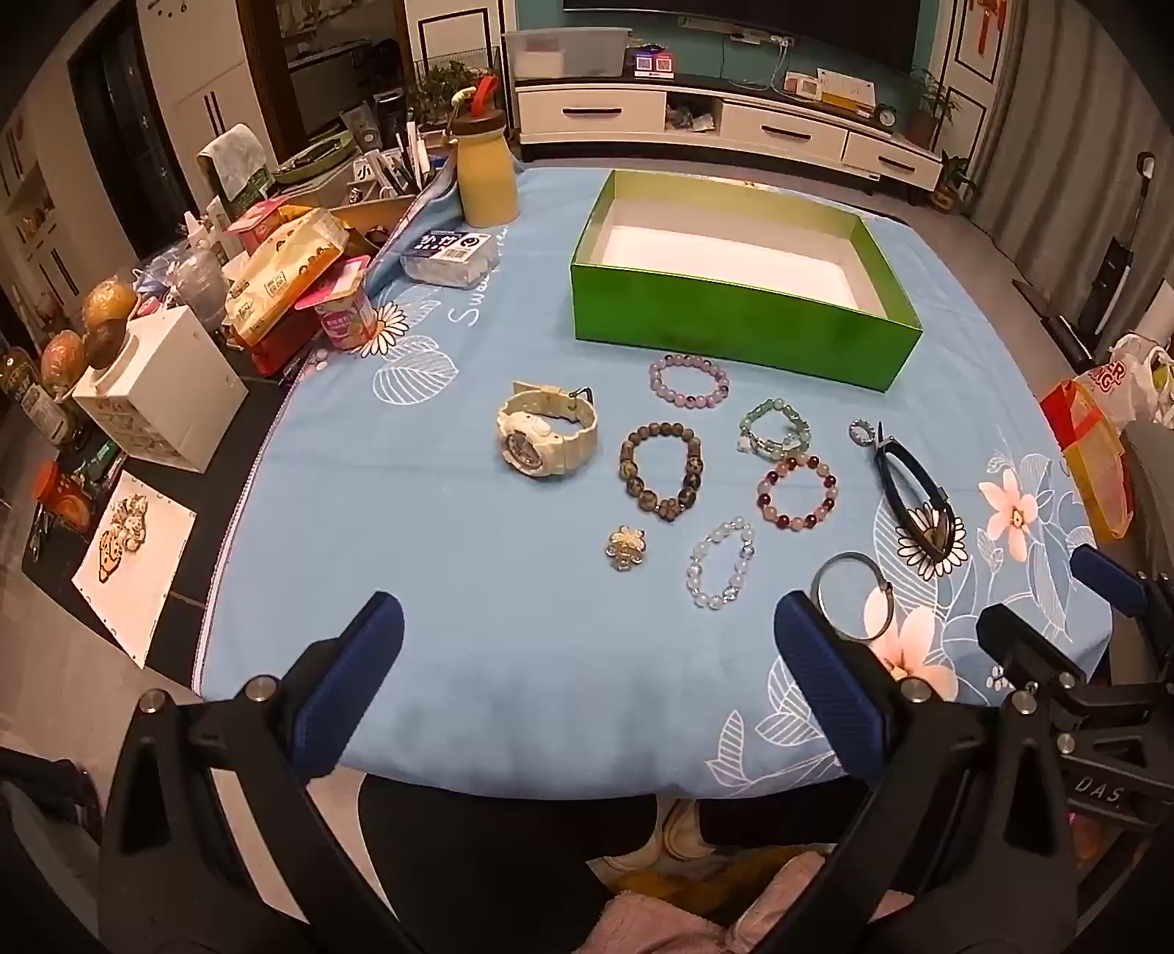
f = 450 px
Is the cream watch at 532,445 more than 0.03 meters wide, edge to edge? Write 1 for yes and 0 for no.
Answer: 1
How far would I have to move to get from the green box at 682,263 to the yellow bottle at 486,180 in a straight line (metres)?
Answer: About 0.240 meters
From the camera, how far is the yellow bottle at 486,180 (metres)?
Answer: About 0.427 meters
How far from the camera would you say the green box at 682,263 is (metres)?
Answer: About 0.416 meters
